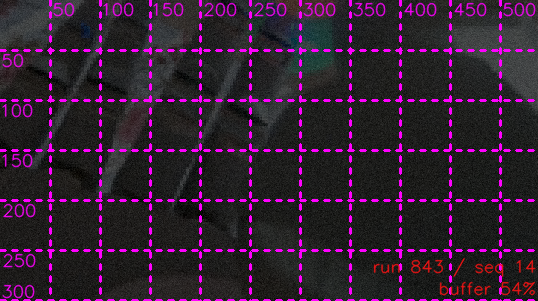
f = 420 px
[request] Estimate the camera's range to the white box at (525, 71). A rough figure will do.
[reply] 337 millimetres
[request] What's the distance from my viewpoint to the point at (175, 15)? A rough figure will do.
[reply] 527 millimetres
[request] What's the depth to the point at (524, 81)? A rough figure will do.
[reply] 352 millimetres
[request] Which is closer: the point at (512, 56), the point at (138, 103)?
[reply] the point at (512, 56)
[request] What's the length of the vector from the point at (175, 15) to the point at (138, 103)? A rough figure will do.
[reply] 131 millimetres
